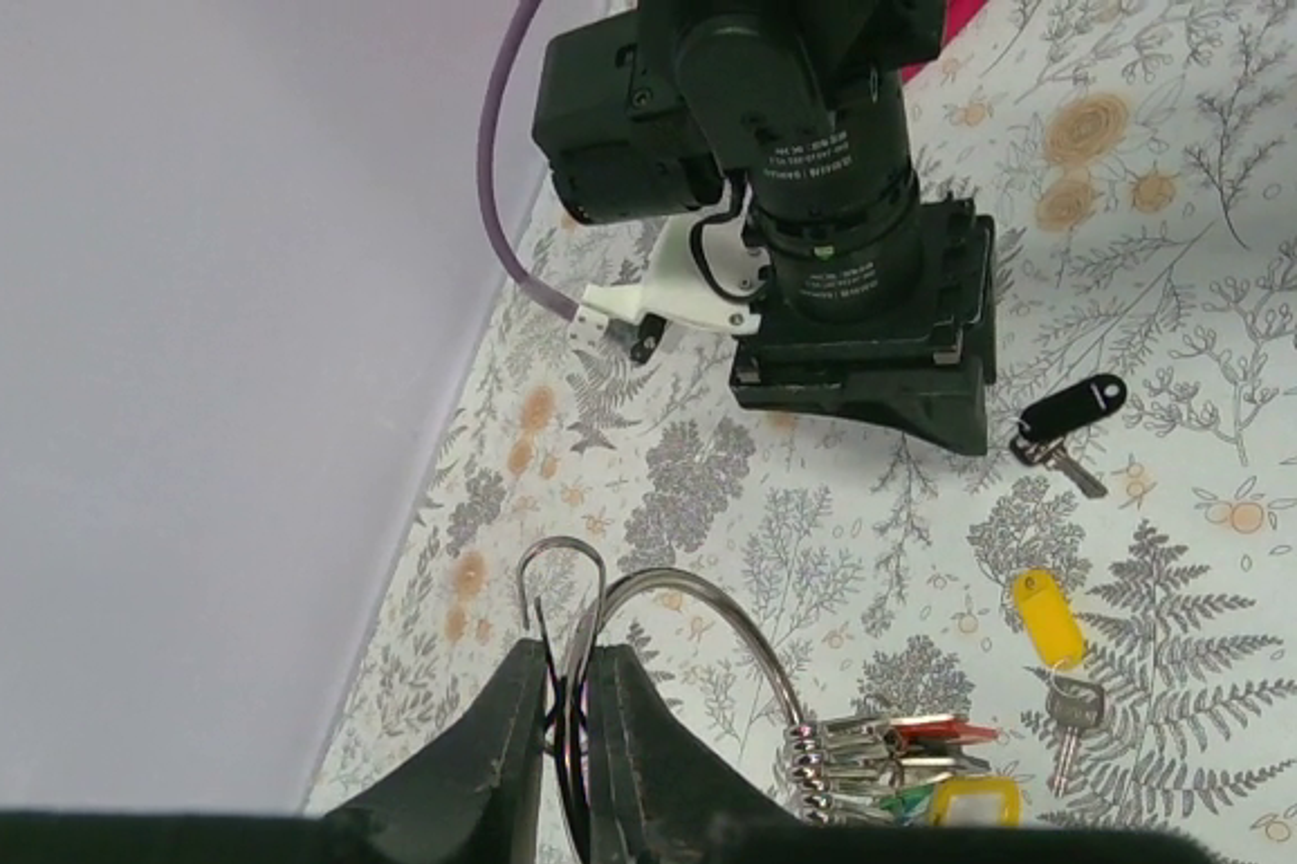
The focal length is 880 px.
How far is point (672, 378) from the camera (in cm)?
61.0
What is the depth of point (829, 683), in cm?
47.5
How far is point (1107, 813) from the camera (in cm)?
37.0
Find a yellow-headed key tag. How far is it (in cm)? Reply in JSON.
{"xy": [1040, 604], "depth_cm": 40.5}
